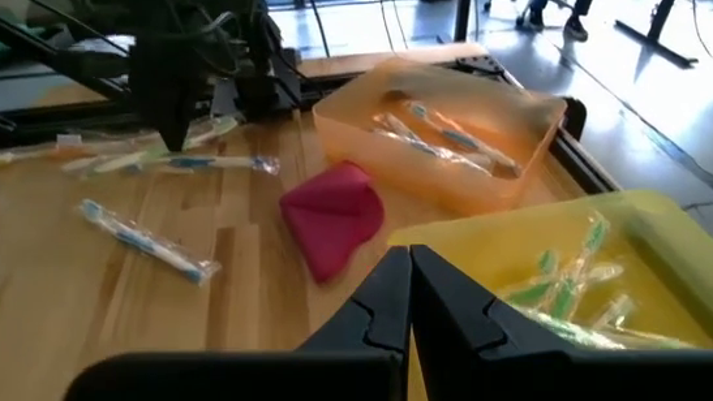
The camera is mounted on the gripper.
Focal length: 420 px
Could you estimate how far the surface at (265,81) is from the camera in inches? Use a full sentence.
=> Looking through the camera, the surface at (265,81) is about 23.4 inches away.
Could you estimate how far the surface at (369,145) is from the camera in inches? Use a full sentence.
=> Looking through the camera, the surface at (369,145) is about 18.8 inches away.
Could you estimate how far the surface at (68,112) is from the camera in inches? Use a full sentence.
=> Looking through the camera, the surface at (68,112) is about 24.4 inches away.
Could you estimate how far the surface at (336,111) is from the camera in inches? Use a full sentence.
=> Looking through the camera, the surface at (336,111) is about 20.7 inches away.
